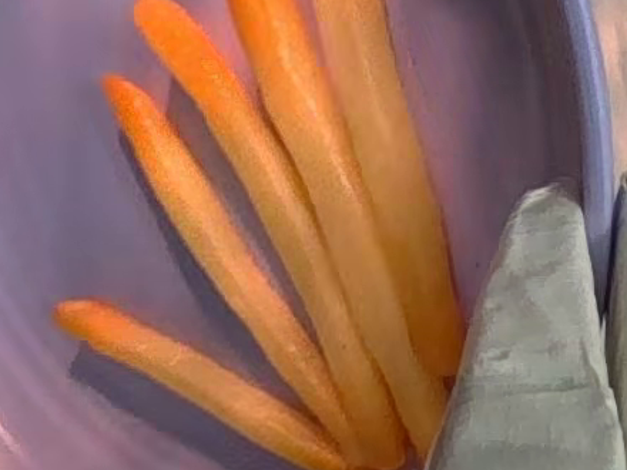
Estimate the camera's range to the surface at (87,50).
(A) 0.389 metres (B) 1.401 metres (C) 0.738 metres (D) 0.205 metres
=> D
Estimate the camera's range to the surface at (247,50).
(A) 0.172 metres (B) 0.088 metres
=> A
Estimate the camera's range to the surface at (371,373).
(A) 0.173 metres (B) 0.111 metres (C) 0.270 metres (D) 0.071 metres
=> A
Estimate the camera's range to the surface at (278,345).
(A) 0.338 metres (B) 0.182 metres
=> B
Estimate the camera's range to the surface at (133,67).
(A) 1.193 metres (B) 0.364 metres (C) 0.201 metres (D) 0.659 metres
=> C
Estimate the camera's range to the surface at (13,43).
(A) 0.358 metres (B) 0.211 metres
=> B
